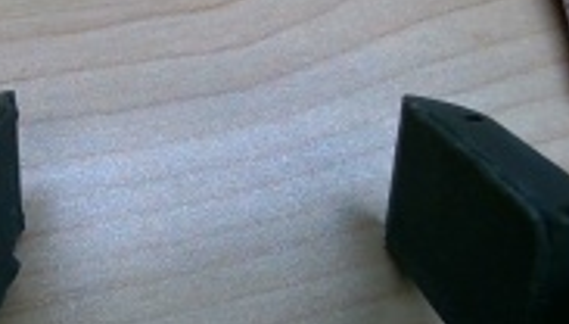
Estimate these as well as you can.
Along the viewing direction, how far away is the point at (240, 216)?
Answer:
11.3 cm
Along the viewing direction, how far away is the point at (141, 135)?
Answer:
11.6 cm
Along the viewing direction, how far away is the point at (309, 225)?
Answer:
11.5 cm
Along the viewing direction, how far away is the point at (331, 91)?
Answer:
12.7 cm
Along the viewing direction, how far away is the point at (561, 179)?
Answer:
7.9 cm
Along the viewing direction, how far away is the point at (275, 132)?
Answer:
12.1 cm
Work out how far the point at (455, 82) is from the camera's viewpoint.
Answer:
13.3 cm
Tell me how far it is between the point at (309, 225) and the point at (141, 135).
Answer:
3.2 cm
